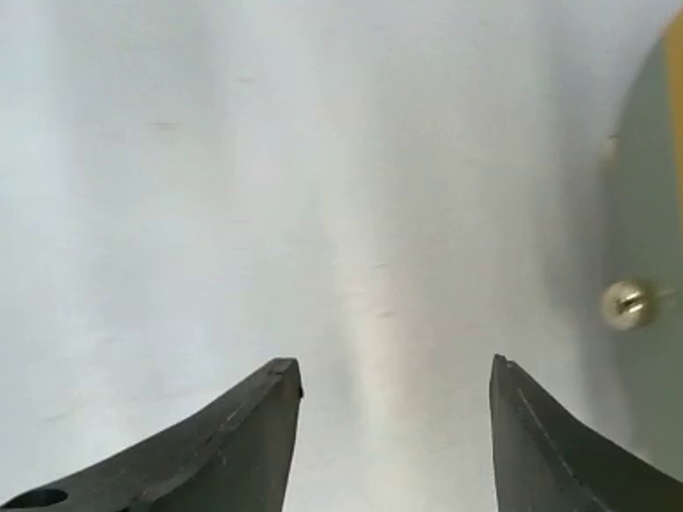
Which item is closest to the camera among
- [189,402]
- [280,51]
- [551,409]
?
[551,409]

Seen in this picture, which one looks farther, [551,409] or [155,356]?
[155,356]

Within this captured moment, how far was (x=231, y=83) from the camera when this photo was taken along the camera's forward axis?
1.160 ft

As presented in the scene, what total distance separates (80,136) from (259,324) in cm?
12.3

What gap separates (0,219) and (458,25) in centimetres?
24.3

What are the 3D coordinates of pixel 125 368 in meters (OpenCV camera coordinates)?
(-0.101, 0.054, 0.336)

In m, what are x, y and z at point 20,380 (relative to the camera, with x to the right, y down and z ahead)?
(-0.148, 0.058, 0.333)

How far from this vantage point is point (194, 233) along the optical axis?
0.344 metres

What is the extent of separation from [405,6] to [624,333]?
0.203 m

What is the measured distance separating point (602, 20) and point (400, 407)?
23.3 cm

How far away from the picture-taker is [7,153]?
1.133ft

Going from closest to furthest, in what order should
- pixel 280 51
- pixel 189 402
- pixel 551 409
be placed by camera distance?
pixel 551 409 < pixel 189 402 < pixel 280 51

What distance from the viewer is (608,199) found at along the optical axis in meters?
0.354

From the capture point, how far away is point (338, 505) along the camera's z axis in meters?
0.331

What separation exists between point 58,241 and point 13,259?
0.022 meters

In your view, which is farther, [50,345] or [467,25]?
[467,25]

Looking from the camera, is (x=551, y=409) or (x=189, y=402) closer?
(x=551, y=409)

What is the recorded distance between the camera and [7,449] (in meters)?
0.329

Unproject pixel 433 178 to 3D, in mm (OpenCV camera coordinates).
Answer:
(47, -39, 352)

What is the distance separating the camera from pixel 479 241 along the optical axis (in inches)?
13.74

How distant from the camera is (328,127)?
35.3 centimetres

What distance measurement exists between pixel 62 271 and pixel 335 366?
13.6 cm

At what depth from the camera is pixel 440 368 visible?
34.1 cm
